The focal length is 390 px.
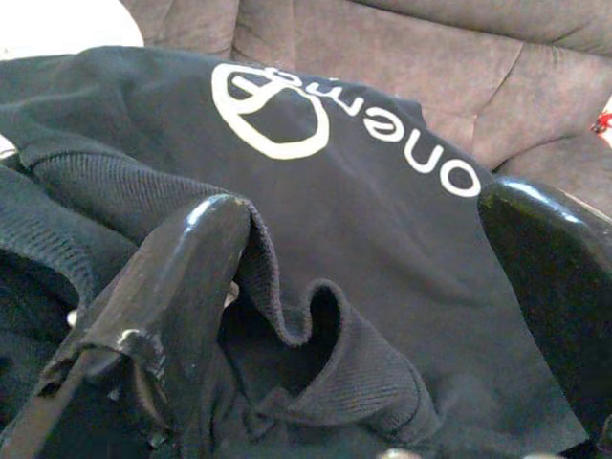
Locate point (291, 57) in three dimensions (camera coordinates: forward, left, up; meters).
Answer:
(0.834, 0.033, 0.357)

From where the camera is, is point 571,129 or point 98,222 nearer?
point 98,222

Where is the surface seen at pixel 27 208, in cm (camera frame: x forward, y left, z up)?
(9.5, 6.9, 0.4)

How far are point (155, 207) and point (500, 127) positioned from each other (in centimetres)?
94.0

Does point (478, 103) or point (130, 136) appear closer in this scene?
point (130, 136)

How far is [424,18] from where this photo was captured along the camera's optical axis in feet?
2.705

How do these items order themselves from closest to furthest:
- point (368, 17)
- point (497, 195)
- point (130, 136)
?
point (497, 195) < point (130, 136) < point (368, 17)

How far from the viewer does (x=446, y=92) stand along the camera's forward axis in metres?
0.851

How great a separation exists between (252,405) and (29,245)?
73 mm

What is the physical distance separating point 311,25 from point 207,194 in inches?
32.27

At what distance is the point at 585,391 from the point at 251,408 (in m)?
0.083

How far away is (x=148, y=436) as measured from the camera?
0.207ft

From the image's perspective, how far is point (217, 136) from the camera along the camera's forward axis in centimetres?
16.5

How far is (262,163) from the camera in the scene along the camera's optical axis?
6.71 inches

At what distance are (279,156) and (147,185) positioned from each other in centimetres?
8.0

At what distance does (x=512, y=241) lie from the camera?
8.9 cm

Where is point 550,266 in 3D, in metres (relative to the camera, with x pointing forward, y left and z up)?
(0.077, -0.048, -0.008)

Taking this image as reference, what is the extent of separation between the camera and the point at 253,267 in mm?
103

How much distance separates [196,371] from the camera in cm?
7.1

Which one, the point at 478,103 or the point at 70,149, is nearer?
the point at 70,149

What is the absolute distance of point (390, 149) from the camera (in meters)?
0.245

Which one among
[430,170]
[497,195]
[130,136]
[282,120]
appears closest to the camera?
[497,195]

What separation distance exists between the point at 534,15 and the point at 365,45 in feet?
1.179
